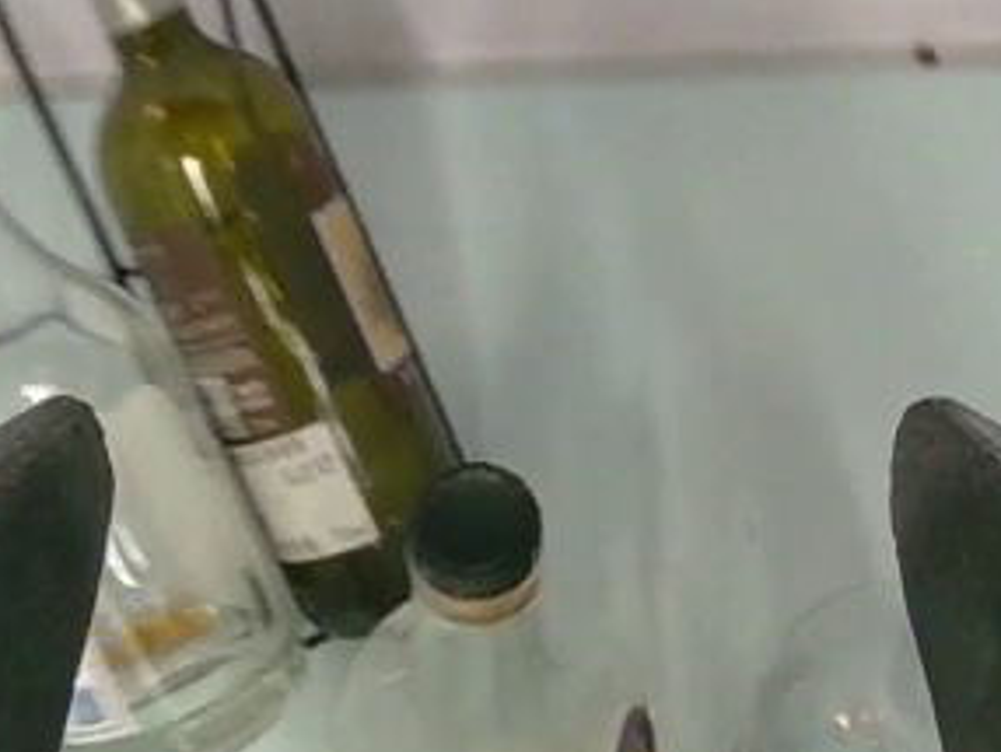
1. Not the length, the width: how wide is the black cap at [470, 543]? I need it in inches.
1.1
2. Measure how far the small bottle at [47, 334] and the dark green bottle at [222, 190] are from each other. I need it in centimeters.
7.6
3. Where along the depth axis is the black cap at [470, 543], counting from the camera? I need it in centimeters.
31.2
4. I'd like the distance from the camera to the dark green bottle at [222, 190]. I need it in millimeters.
494
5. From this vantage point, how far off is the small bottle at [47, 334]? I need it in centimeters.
49.8
